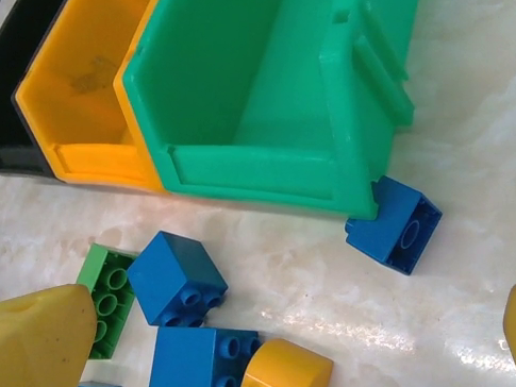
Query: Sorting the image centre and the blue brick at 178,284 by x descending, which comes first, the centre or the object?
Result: the centre
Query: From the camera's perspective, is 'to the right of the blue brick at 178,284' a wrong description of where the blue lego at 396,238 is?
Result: no
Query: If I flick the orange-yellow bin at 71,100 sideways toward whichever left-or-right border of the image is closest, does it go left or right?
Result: left
